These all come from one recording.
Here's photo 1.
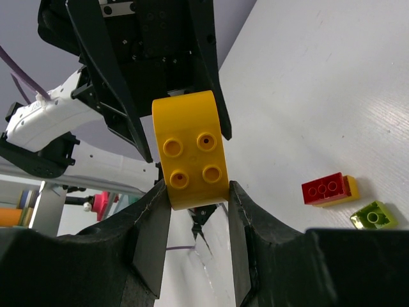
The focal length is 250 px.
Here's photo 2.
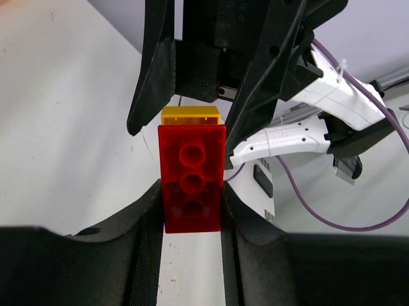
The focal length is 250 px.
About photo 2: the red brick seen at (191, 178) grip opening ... 31mm
